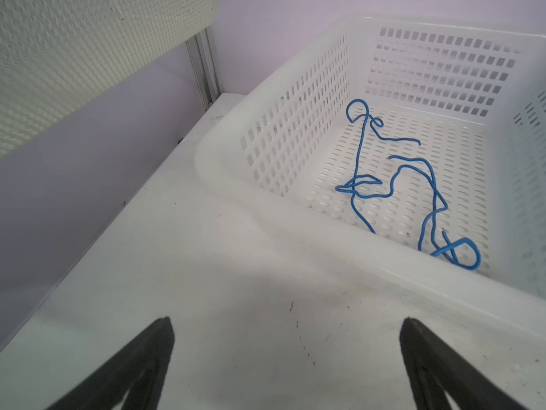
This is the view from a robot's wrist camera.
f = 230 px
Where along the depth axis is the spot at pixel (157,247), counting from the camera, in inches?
9.1 inches

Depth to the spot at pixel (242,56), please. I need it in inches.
16.1 inches

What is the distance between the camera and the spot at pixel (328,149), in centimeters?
28.7 centimeters

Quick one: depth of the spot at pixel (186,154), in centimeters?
31.7 centimeters

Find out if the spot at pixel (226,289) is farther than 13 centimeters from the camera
Yes

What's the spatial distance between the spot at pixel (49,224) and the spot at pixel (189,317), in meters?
0.178 meters

